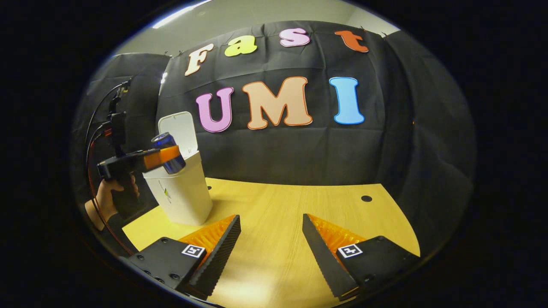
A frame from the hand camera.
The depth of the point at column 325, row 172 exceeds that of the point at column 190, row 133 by 222 mm.
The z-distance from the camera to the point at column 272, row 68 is 585 mm.
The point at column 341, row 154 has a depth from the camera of 639 mm.
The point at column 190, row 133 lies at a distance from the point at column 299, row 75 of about 605 mm.
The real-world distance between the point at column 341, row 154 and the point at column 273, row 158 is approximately 361 mm.
